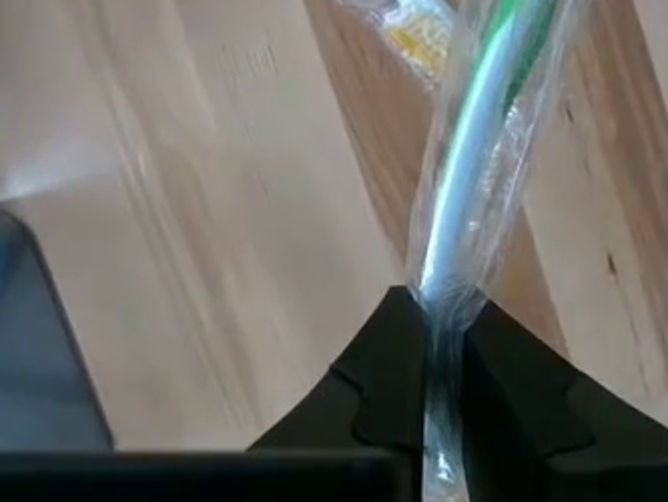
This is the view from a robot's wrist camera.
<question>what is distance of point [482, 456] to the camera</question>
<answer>Somewhere near 8.0 centimetres.</answer>
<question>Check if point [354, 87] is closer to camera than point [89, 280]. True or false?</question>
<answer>True.</answer>
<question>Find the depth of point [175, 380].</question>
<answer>Close to 24.9 centimetres.</answer>
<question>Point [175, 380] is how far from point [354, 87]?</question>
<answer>Around 12.9 centimetres.</answer>
